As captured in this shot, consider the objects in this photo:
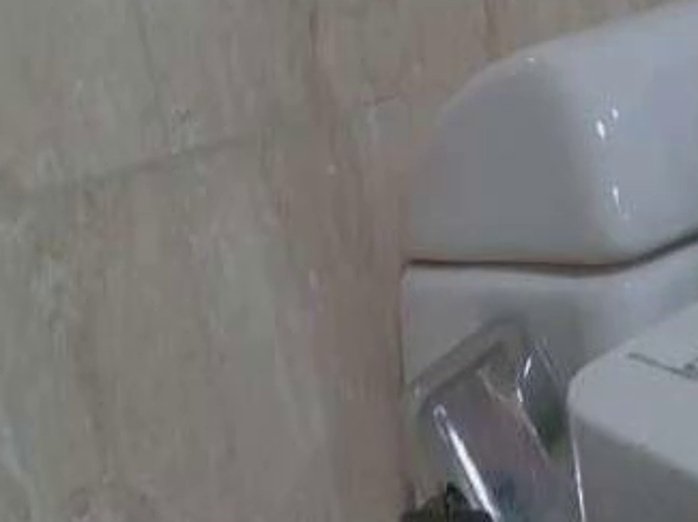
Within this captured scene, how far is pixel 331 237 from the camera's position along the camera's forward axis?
0.337 m

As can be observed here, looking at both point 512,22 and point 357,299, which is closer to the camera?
point 357,299

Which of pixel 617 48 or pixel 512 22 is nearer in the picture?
pixel 617 48

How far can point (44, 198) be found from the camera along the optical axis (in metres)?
0.288

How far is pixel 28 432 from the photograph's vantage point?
0.276 m

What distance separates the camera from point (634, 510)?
0.155 m

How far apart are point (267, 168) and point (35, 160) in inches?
3.68

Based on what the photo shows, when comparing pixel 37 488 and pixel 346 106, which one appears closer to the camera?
pixel 37 488

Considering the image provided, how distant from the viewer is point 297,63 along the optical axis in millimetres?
341

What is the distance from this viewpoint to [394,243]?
13.79 inches

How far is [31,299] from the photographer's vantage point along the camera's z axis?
0.925 feet

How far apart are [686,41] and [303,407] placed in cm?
19.7

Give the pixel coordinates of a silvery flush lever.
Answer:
[480, 428]

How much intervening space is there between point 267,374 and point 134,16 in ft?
0.419

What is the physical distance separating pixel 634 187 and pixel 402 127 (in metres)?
0.145

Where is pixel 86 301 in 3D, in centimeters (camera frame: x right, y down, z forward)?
(-10.4, 1.3, 29.0)

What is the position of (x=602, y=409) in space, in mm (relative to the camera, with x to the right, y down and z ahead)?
(62, 27, 166)

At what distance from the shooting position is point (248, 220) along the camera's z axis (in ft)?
1.053
